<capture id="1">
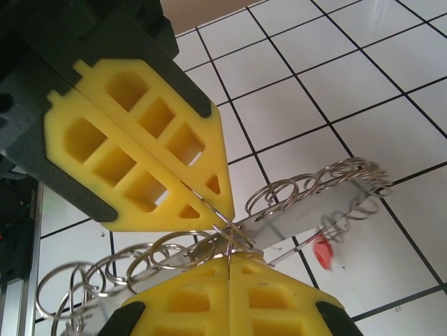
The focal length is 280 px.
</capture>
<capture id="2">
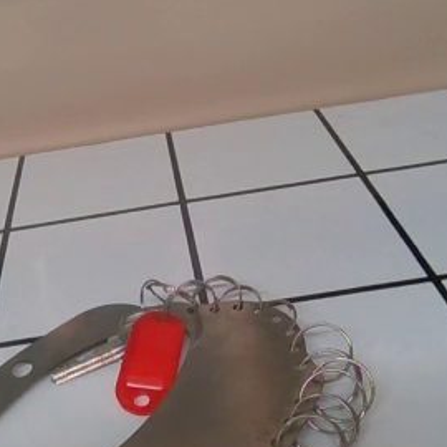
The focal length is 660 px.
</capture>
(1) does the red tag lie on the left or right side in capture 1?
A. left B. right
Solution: B.
